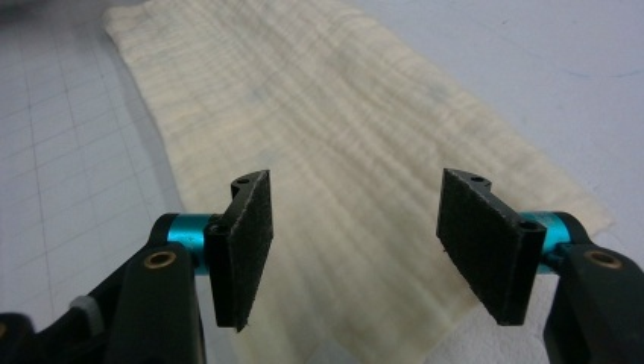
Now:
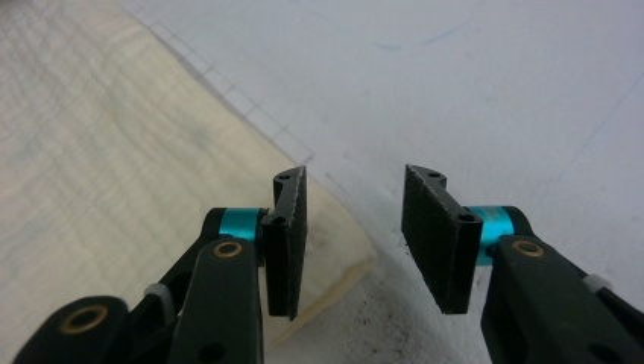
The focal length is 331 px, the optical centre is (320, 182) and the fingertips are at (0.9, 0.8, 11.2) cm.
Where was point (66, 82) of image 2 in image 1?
[292, 41]
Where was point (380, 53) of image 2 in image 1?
[569, 78]
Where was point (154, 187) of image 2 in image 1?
[387, 131]
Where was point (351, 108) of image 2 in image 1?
[548, 116]
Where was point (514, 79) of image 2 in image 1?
out of view
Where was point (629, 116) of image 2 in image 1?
out of view
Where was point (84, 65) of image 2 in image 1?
[310, 28]
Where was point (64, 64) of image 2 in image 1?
[289, 26]
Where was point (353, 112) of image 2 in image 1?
[550, 120]
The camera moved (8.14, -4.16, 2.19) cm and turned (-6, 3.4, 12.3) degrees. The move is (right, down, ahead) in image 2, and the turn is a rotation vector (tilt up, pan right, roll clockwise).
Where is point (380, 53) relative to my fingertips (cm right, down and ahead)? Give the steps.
Match in image 1: (569, 78)
Lens distortion: small
Corrected for the turn = (569, 78) rotated by (6, -3.4, -12.3) degrees = (519, -6)
Parallax in x = 519 - 380 = 139 px
Pixels from centre = 519 - 320 = 199 px
Depth = (focal length · move right - pixels from centre · move ahead) / parallax = (331 · 8.14 - 199 · 2.19) / 139 = (2694.34 - 435.81) / 139 = 2258.53 / 139 = 16.2 cm
Right of the camera = (x - centre x) · depth / focal length = (380 - 320) · 16.2 / 331 = 2.9 cm
Down from the camera = (y - centre y) · depth / focal length = (53 - 182) · 16.2 / 331 = -6.3 cm
Offset = (right, down, depth) - fingertips = (2.9, -6.3, 16.2) - (0.9, 0.8, 11.2) = (2.0, -7.1, 5.0) cm
Would the fingertips close on that exact spot? no
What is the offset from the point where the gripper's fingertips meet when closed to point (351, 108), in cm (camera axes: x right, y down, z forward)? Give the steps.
Match in image 1: (548, 116)
Lens distortion: small
Corrected for the turn = (548, 116) rotated by (6, -3.4, -12.3) degrees = (505, 37)
Parallax in x = 505 - 351 = 154 px
Pixels from centre = 505 - 320 = 185 px
Depth = (focal length · move right - pixels from centre · move ahead) / parallax = (331 · 8.14 - 185 · 2.19) / 154 = (2694.34 - 405.15) / 154 = 2289.19 / 154 = 14.9 cm
Right of the camera = (x - centre x) · depth / focal length = (351 - 320) · 14.9 / 331 = 1.4 cm
Down from the camera = (y - centre y) · depth / focal length = (108 - 182) · 14.9 / 331 = -3.3 cm
Offset = (right, down, depth) - fingertips = (1.4, -3.3, 14.9) - (0.9, 0.8, 11.2) = (0.5, -4.1, 3.7) cm
Would the fingertips close on that exact spot? no
